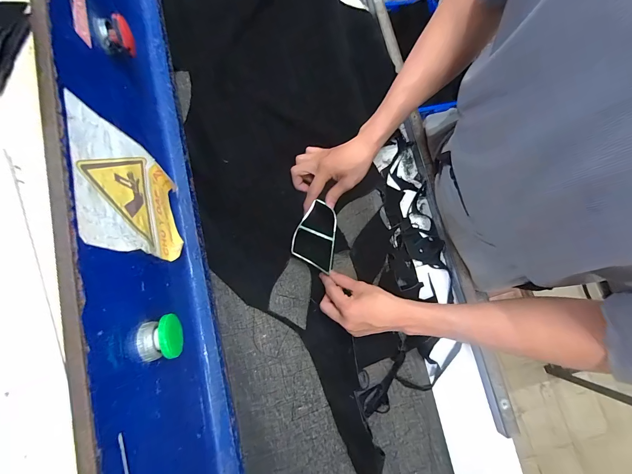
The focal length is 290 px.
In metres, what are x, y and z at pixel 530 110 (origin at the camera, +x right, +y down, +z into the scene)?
(0.189, -0.112, 0.256)

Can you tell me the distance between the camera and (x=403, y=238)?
1.735ft

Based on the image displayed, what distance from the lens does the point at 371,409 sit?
0.459 m

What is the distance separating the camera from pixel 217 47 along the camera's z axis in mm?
564

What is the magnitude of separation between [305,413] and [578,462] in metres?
1.753

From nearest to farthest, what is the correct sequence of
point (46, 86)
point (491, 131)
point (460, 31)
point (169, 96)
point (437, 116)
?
point (46, 86), point (491, 131), point (460, 31), point (169, 96), point (437, 116)

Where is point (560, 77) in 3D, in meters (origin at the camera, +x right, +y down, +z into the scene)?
(0.187, -0.121, 0.222)

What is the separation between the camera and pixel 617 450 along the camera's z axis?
4.570ft

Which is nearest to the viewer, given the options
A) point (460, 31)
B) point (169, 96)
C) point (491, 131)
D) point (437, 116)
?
point (491, 131)

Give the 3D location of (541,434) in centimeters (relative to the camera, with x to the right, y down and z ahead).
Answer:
(107.2, 94.4, 137.8)

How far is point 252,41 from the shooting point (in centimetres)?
58.0

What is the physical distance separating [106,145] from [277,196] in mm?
277

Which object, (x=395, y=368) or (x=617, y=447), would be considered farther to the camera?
(x=617, y=447)

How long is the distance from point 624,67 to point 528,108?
74 mm

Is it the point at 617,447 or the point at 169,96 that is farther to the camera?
the point at 617,447

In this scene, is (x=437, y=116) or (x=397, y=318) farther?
(x=437, y=116)

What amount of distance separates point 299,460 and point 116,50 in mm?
599

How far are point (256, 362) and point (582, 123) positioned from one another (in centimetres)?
48.1

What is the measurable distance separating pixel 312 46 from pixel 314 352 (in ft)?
1.923

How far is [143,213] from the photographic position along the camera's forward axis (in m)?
0.310

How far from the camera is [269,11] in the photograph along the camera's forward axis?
0.580m

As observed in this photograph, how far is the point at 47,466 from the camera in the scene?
186mm

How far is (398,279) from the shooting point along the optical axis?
498mm
